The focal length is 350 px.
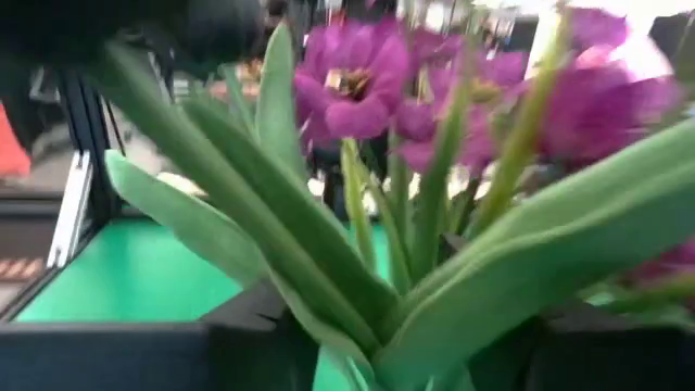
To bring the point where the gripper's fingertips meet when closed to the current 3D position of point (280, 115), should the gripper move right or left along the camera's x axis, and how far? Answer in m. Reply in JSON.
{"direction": "left", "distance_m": 0.028}

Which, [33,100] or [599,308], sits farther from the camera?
[33,100]

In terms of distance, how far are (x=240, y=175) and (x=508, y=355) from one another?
64 millimetres

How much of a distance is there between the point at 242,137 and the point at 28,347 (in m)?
0.049

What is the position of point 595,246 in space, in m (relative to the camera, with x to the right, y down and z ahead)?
(0.039, 0.008, 0.054)

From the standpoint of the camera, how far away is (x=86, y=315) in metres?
0.360

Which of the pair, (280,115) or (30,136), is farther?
(30,136)

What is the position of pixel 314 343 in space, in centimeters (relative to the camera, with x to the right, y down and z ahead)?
(-0.7, 3.5, 8.2)

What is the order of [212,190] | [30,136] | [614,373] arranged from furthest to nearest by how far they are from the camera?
[30,136] → [212,190] → [614,373]

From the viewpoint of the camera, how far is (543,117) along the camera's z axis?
103mm

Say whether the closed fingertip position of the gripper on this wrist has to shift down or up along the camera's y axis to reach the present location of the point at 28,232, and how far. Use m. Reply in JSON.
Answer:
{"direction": "down", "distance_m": 0.038}

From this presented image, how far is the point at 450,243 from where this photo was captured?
9.4 centimetres

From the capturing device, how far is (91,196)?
49.5cm

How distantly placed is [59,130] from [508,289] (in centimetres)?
402.6

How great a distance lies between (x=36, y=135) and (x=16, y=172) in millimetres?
439

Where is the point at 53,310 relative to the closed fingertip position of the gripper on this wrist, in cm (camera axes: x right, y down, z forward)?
(-31.5, 10.4, 25.3)

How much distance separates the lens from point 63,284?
398 mm

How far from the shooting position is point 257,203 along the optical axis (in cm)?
7.3

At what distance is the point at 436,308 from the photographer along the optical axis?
6.6cm

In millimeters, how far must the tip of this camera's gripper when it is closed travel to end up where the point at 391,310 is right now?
31

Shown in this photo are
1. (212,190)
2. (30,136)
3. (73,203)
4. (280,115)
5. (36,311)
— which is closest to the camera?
(212,190)

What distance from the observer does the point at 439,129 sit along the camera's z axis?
11.1cm

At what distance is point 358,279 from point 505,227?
0.108 ft

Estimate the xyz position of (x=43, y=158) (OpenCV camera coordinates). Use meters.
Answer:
(-2.471, -0.278, 2.844)

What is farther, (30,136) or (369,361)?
(30,136)

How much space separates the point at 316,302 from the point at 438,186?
57mm

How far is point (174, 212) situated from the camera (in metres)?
0.086
